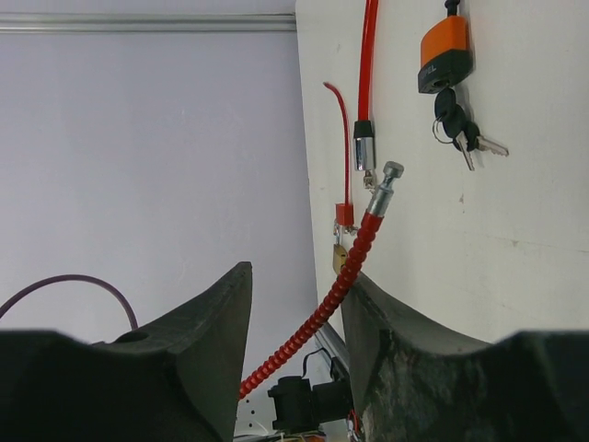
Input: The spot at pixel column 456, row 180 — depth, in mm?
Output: 290 millimetres or so.
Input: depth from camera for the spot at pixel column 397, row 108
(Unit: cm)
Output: Roughly 37.7 centimetres.
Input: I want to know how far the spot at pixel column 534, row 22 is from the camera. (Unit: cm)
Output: I'd estimate 20.5 centimetres.
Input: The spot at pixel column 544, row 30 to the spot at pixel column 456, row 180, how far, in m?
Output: Around 0.117 metres, point to point.
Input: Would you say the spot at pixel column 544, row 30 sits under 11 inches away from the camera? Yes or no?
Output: yes
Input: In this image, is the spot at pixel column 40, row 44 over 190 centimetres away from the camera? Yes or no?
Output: no
